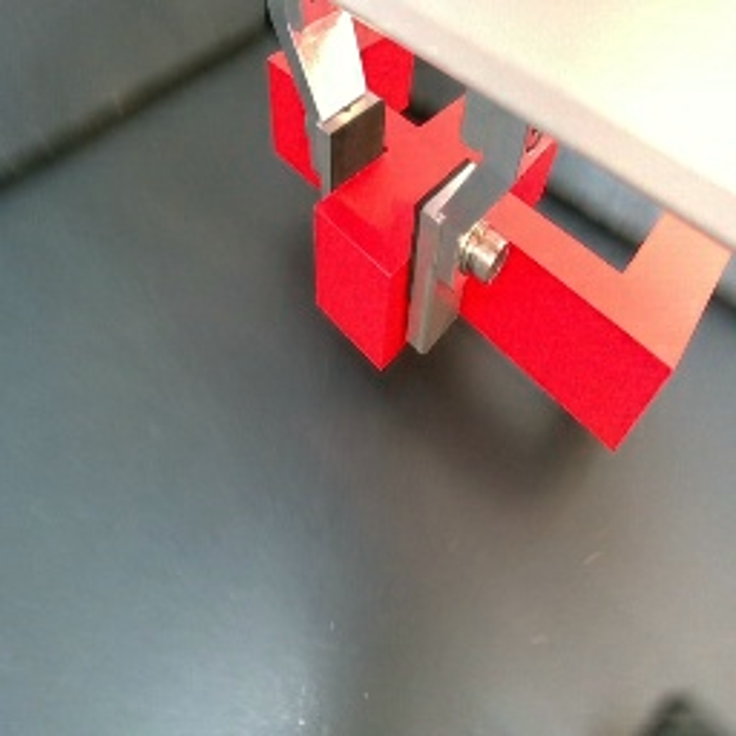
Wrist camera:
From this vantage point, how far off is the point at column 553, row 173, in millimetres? about 213 millimetres
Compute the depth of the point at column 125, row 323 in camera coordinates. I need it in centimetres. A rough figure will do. about 17 centimetres
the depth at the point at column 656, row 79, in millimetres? about 58 millimetres
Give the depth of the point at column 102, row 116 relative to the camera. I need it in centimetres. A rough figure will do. about 22 centimetres
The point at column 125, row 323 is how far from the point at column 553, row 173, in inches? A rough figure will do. about 8 inches
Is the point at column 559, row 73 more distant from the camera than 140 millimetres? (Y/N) N
